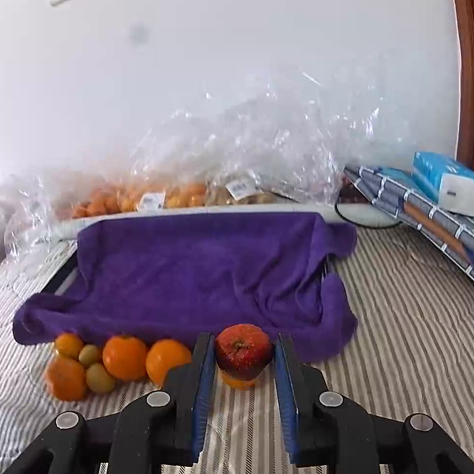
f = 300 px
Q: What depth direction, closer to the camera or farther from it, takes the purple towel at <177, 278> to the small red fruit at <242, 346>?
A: Closer
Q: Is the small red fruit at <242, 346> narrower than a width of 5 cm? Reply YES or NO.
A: YES
